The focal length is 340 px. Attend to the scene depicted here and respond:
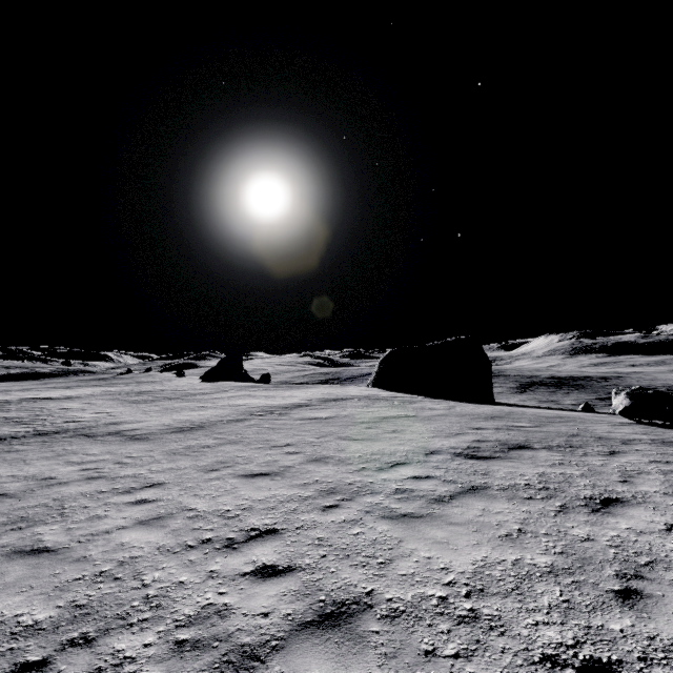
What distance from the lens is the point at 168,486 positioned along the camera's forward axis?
7770 millimetres

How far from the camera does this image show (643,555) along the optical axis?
417 cm

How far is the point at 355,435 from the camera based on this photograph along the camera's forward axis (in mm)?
11906

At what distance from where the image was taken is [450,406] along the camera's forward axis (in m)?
18.2

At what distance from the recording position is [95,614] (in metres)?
3.67

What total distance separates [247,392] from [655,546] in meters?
28.7

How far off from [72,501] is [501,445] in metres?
10.9

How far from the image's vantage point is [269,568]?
434 cm

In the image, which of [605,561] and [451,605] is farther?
[605,561]

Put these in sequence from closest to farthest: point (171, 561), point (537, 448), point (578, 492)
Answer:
point (171, 561), point (578, 492), point (537, 448)

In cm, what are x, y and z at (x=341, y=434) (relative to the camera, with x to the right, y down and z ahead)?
(17, 356, 1218)

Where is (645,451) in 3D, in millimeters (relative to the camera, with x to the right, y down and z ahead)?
(8126, 3032, 8859)

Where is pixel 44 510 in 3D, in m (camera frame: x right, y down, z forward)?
(-5.83, 3.48, 6.73)

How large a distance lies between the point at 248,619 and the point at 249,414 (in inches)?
598

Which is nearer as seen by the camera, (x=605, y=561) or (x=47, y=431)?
(x=605, y=561)

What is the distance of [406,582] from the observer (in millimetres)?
3908

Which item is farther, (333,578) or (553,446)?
(553,446)

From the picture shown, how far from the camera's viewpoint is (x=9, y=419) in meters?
20.9

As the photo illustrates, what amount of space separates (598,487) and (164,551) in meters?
7.64

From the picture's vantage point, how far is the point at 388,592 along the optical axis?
3746mm

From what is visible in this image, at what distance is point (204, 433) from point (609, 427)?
15502mm

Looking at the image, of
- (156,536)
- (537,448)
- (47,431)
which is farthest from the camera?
(47,431)

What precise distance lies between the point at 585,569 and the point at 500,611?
1.42 metres
